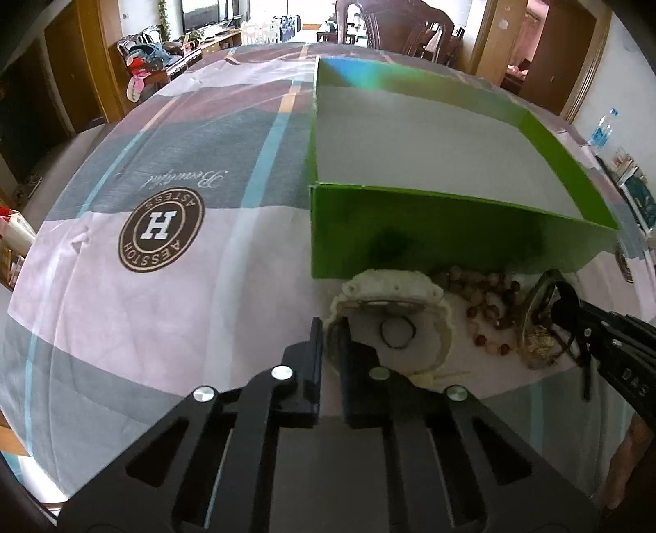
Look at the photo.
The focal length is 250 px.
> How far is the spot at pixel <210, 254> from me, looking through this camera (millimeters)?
154 mm
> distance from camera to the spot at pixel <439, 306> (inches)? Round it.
4 in
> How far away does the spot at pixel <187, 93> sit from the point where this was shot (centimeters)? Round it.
30 cm
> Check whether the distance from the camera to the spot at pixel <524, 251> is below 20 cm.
Yes
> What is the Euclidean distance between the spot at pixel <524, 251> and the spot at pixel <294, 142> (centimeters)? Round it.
21 cm
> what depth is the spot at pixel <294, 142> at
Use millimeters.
222 mm
